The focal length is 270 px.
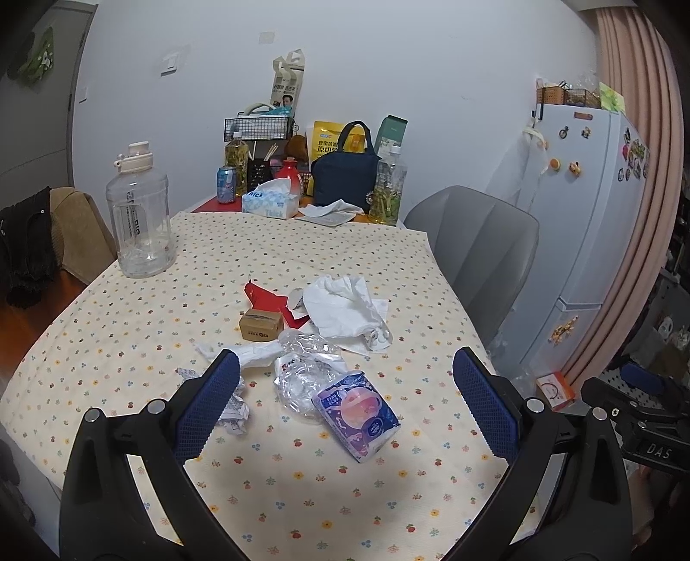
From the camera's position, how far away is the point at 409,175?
109.6cm

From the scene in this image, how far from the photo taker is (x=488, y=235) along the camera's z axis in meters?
0.725

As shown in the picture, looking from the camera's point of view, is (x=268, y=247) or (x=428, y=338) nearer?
(x=428, y=338)

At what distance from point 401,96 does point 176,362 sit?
3.849 ft

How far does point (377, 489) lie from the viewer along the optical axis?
168 mm

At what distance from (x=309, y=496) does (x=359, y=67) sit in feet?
4.110

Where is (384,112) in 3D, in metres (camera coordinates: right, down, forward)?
(0.167, -0.688, 0.954)

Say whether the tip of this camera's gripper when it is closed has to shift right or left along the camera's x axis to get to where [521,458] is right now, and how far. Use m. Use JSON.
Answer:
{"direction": "right", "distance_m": 0.044}

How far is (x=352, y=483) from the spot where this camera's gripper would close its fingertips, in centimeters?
14.3

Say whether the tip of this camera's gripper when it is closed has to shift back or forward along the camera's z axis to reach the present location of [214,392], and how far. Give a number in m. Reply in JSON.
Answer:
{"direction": "back", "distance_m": 0.047}

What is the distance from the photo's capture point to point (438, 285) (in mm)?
489

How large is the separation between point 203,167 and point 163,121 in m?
0.346

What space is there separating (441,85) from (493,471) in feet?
4.202

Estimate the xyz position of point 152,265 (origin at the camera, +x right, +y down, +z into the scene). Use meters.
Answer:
(-0.334, -0.019, 0.372)

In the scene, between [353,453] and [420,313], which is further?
[420,313]

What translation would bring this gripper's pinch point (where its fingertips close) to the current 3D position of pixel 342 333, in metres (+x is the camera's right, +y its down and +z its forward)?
(-0.002, 0.029, 0.163)

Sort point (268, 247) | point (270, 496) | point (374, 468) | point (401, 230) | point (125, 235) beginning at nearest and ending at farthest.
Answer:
point (270, 496)
point (374, 468)
point (125, 235)
point (268, 247)
point (401, 230)

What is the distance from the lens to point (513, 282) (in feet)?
1.889

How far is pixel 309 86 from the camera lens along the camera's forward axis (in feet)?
2.900

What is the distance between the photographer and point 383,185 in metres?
0.709

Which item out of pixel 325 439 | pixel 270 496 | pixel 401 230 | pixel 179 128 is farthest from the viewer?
pixel 179 128

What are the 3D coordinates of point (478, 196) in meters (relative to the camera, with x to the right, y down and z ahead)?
(0.452, -0.270, 0.791)

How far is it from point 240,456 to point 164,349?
164 mm

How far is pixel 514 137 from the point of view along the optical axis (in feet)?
3.231

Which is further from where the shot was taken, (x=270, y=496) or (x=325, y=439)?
(x=325, y=439)

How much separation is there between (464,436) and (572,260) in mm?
1025

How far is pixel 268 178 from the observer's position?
0.929 metres
